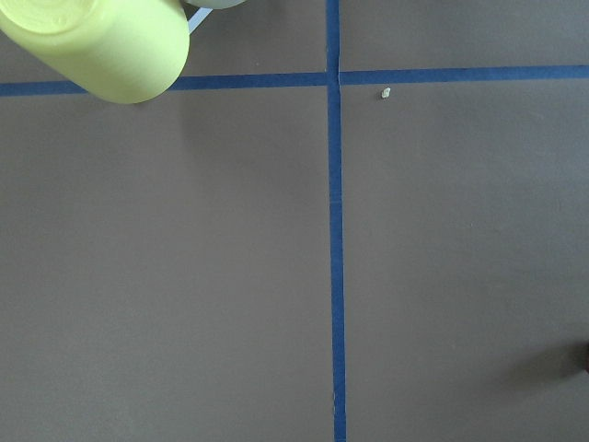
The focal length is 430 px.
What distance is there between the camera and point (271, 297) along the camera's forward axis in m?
0.340

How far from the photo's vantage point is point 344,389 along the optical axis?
34.8 centimetres

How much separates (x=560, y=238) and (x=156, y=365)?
0.336 m

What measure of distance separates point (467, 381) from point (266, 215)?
21.1 centimetres

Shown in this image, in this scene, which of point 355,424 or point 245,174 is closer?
point 245,174

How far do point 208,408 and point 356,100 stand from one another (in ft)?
0.893

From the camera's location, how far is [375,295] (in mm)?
340

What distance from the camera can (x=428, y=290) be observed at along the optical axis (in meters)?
0.339

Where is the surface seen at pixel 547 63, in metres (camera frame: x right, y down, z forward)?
(0.189, -0.119, 0.319)

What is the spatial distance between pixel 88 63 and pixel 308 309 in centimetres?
23.1

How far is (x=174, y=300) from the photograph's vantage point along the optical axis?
1.118ft

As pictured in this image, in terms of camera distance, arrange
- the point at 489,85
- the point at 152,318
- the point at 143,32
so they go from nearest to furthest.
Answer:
the point at 143,32 → the point at 489,85 → the point at 152,318

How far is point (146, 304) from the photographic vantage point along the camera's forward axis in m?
0.341

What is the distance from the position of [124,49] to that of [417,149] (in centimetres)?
21.9

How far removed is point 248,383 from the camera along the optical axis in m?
0.348

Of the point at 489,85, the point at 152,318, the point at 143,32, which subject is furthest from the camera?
the point at 152,318

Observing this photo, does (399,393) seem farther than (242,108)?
Yes

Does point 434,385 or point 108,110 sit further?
point 434,385

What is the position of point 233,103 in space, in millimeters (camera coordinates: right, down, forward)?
(-46, -91, 324)

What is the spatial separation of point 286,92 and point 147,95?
4.53 inches

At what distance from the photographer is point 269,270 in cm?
33.8

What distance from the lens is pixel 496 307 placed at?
0.340 meters

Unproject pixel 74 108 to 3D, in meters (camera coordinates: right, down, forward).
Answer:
(-0.167, -0.088, 0.324)
